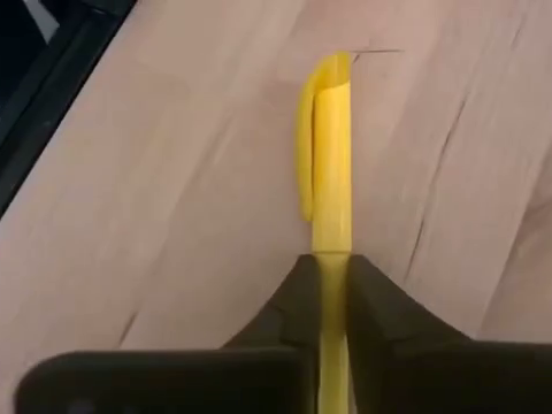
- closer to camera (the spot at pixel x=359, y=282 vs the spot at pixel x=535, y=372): the spot at pixel x=535, y=372
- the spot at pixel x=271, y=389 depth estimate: 3.5 centimeters
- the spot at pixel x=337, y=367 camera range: 8.6 centimeters
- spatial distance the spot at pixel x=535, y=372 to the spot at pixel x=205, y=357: 3.1 centimeters
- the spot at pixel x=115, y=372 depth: 3.5 centimeters
